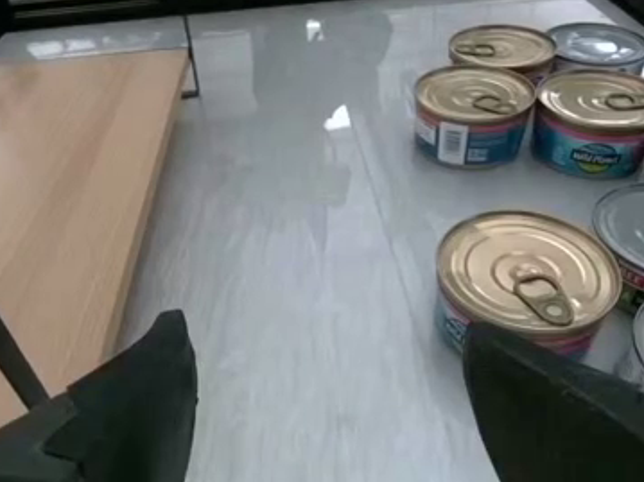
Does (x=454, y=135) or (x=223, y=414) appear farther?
(x=454, y=135)

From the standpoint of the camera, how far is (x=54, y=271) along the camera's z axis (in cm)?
30.7

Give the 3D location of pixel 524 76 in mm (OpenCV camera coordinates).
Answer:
(157, -129, 465)

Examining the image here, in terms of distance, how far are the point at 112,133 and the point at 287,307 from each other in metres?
0.194

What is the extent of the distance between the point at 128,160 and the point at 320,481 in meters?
0.248

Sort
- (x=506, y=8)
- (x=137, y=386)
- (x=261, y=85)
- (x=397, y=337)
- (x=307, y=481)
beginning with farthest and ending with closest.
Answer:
(x=506, y=8) > (x=261, y=85) > (x=397, y=337) > (x=307, y=481) > (x=137, y=386)

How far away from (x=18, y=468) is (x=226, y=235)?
35.1 centimetres

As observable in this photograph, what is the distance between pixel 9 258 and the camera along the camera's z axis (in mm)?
316

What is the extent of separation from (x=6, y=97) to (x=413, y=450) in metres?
0.436

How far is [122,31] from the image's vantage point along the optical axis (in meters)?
0.684

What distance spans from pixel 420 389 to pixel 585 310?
0.087 metres

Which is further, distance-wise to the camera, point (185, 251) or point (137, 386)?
point (185, 251)

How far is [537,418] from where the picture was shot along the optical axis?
0.083m

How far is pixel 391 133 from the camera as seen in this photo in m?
0.498

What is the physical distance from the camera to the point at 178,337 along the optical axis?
3.78 inches

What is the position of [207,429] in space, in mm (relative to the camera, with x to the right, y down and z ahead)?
(-57, 93, 285)

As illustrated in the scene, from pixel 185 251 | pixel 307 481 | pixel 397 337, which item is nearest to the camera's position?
pixel 307 481

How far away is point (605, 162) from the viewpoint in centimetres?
41.2

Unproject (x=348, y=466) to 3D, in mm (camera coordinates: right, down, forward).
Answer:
(12, 104, 269)

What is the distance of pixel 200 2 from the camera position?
715 mm

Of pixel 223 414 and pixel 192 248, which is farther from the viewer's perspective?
pixel 192 248

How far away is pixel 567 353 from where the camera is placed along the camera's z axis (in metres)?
0.277

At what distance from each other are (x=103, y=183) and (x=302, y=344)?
0.170 m
